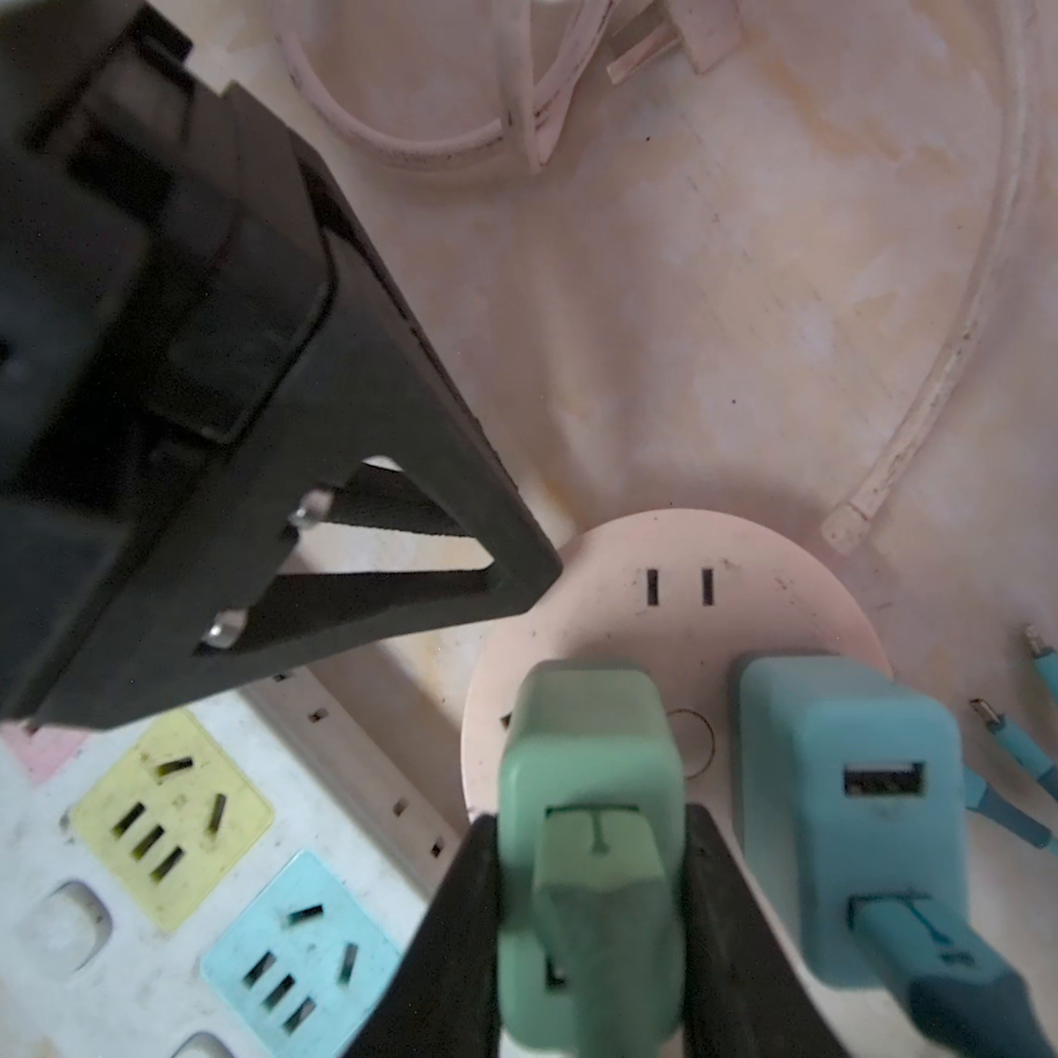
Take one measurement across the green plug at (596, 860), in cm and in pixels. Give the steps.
True size ≈ 2.4 cm
Endpoints: (498, 860), (683, 860)
Apparent size = 683 − 498 = 185 px
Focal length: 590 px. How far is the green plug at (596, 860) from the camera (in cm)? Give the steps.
Depth = focal length × true size / apparent size = 590 × 2.4 / 185 = 7.7 cm
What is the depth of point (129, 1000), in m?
0.127
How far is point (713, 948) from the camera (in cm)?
6.8
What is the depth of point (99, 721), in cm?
7.8
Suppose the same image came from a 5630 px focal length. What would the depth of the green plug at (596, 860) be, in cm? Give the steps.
Depth = focal length × true size / apparent size = 5630 × 2.4 / 185 = 73.0 cm
